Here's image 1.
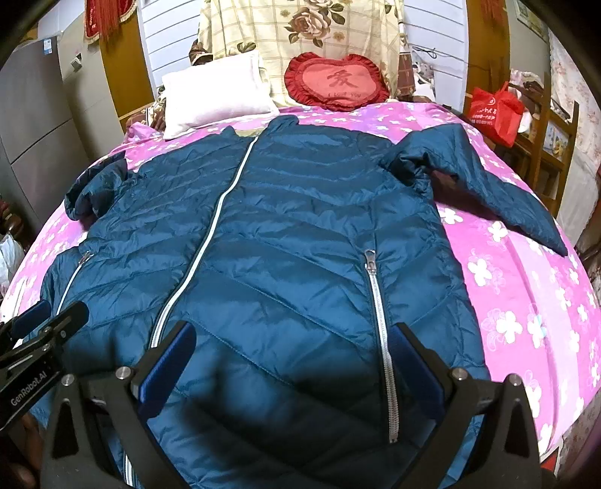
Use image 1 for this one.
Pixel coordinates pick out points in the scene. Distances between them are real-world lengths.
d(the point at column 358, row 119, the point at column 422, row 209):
51.1 cm
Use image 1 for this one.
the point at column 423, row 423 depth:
10.6 cm
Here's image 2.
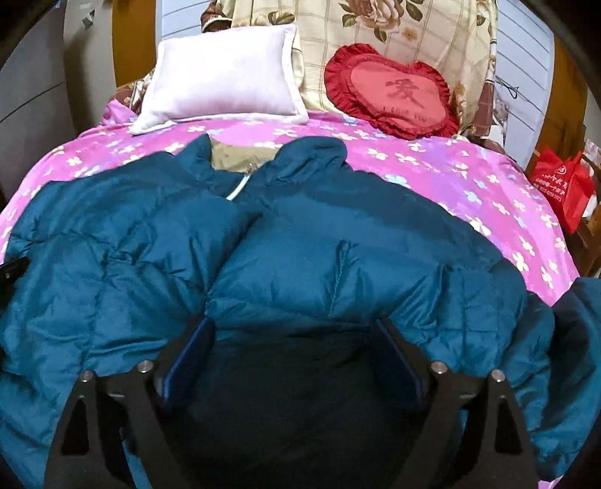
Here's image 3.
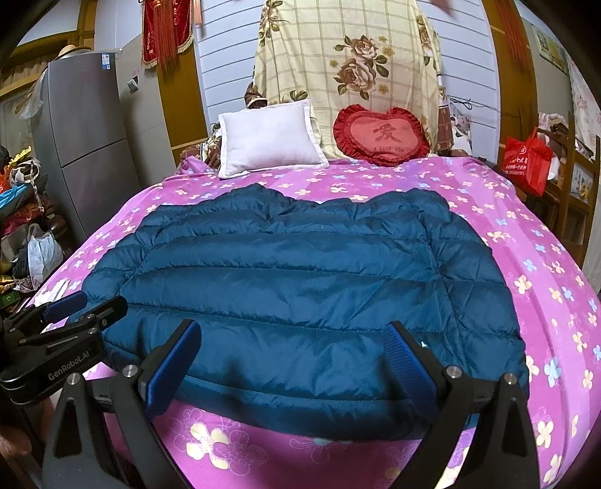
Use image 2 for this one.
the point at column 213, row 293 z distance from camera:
10.9 cm
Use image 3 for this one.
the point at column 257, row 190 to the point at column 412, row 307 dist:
25.1 cm
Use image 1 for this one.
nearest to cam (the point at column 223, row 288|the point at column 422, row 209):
The point at column 223, row 288
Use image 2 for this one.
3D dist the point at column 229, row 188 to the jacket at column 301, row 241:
11.1 cm
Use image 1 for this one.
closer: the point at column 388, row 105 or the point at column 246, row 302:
The point at column 246, row 302
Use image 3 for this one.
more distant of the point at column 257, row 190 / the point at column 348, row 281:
The point at column 257, row 190
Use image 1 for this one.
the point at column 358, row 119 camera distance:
59.5 cm
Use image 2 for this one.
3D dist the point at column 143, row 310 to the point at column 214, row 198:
8.1 cm
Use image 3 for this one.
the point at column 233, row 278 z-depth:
20.1 cm
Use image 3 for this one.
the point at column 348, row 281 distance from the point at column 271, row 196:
17.8 cm
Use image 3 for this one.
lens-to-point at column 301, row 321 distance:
16.9 cm
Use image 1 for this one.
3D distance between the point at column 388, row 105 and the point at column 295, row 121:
54.3 cm
